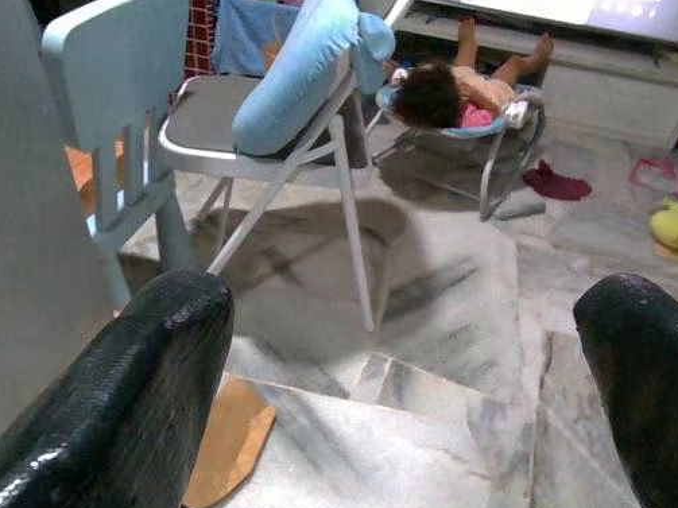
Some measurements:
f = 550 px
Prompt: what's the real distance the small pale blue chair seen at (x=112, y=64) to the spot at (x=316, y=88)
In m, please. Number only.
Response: 0.289

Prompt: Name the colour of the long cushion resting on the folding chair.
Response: The cushion is light blue.

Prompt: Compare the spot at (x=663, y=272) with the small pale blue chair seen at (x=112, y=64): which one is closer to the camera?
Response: small pale blue chair seen at (x=112, y=64)

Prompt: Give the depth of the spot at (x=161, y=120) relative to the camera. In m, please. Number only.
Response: 0.990

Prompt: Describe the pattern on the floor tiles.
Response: Grey, marble-like streaks

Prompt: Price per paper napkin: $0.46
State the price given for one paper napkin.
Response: One paper napkin costs $0.46.

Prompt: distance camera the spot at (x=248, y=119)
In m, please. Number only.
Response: 0.868

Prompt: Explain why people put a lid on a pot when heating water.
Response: A lid traps heat and steam, so the water boils faster.

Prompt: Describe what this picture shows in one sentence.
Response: Two dark gripper fingers frame a view of a room with a marble-look floor, chairs, a long blue cushion and a dark-haired figure lying in a small low seat.

